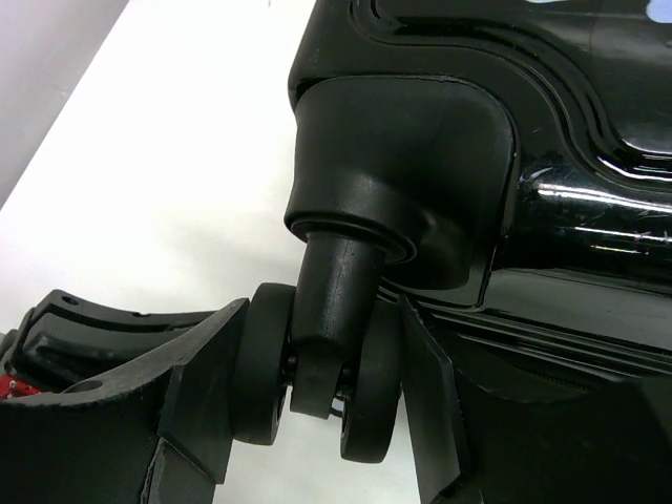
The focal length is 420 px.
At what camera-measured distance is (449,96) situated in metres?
0.123

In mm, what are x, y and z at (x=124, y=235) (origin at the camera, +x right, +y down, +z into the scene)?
(-218, -20, 421)

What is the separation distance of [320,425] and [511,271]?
0.222 m

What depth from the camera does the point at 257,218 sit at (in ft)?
1.264

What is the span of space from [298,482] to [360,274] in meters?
0.235

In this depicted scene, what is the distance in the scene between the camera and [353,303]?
12.6cm

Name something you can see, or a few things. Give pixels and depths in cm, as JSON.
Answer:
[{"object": "black double wheel", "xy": [263, 368], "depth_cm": 12.5}]

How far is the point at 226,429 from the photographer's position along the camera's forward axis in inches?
4.86

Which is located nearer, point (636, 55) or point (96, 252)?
point (636, 55)

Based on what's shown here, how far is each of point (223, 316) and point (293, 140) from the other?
312 mm

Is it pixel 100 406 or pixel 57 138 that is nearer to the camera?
pixel 100 406

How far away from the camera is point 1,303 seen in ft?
1.422

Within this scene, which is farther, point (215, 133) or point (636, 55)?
point (215, 133)

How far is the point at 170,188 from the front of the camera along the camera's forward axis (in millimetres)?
428

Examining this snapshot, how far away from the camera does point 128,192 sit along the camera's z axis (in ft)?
1.452

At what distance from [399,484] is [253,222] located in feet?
0.806

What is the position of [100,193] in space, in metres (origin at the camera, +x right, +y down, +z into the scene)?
(-0.262, -0.068, 0.454)

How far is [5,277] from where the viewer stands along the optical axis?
445mm
